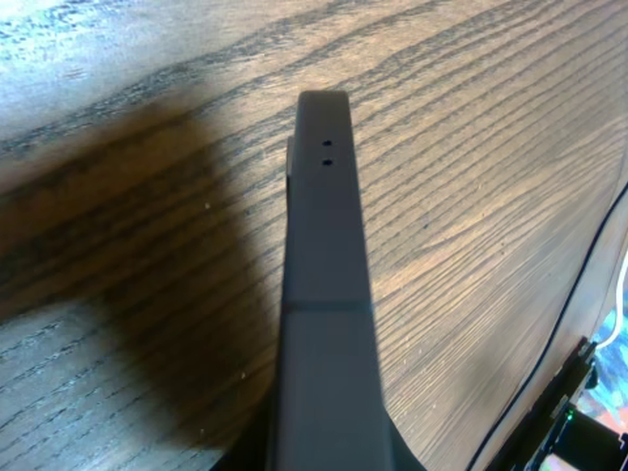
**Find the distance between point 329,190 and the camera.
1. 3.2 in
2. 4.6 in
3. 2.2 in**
1. 3.2 in

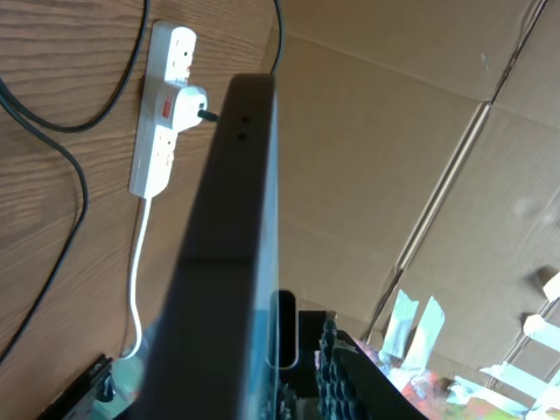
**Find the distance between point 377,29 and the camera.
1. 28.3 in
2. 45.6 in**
1. 28.3 in

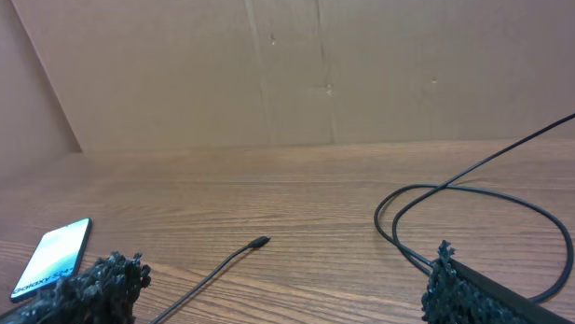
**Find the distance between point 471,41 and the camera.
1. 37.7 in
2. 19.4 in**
2. 19.4 in

